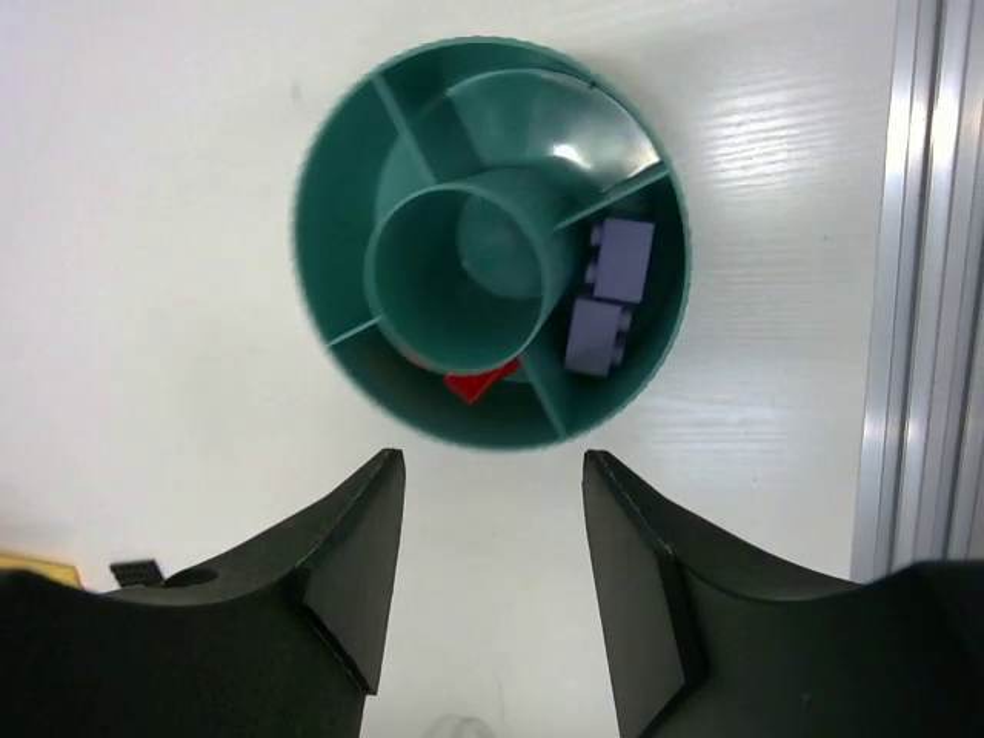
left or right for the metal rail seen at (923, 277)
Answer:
right
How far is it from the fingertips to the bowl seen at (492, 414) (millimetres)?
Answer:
roughly 115 millimetres
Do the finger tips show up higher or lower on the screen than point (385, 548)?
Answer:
higher
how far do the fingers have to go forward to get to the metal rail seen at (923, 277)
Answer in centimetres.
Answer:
roughly 13.6 centimetres
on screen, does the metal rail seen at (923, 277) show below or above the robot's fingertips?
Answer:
above
